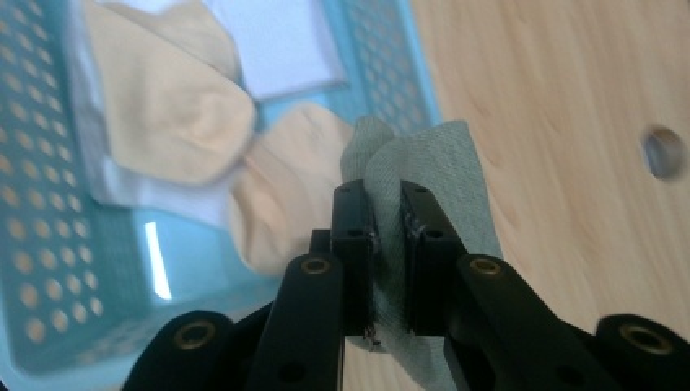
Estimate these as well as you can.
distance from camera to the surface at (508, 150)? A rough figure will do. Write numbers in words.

Eleven inches

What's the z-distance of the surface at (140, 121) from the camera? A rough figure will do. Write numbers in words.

Eight inches

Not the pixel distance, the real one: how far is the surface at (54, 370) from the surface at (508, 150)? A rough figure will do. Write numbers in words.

Twelve inches

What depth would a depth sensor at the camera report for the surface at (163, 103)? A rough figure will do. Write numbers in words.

Nine inches

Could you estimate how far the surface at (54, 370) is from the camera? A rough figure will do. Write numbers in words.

Six inches

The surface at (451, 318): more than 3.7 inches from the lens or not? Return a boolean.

False

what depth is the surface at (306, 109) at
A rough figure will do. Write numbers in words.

Ten inches

